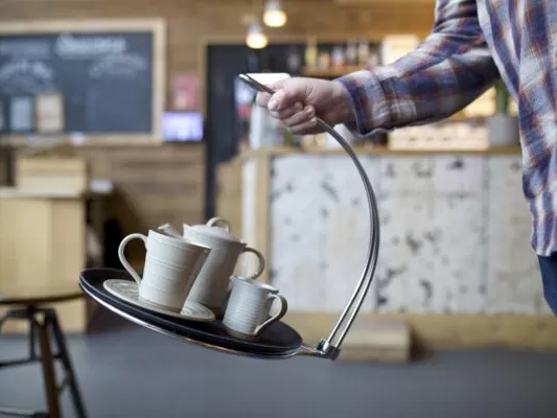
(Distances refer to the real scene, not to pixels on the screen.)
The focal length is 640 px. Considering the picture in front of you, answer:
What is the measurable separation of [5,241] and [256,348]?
10.7 feet

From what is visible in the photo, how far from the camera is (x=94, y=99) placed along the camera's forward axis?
6361 millimetres

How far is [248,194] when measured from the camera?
4005mm

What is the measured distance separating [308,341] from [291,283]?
1.07ft

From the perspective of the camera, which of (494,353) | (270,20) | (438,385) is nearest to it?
(438,385)

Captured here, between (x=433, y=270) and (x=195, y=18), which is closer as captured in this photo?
(x=433, y=270)

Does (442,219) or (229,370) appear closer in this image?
(229,370)

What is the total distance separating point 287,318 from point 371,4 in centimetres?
381

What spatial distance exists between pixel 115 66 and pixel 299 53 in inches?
72.3

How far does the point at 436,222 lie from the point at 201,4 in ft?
12.7

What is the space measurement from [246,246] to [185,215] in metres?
5.62

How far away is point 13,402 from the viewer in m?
2.49

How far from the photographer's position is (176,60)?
6322 millimetres

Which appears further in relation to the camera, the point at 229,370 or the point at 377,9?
the point at 377,9

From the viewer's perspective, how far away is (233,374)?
2907mm

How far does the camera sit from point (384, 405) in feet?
8.32

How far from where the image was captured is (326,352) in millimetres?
727

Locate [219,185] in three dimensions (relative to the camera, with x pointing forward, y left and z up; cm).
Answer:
(576, 53, 21)

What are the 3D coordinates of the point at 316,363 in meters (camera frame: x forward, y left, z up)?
(3.18, -0.19, -0.77)

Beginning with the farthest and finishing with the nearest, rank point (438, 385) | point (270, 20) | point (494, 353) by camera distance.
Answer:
point (270, 20) → point (494, 353) → point (438, 385)

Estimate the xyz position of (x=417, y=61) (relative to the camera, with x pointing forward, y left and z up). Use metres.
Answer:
(0.94, -0.20, 0.22)

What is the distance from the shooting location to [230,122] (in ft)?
20.8

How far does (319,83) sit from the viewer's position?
2.81ft
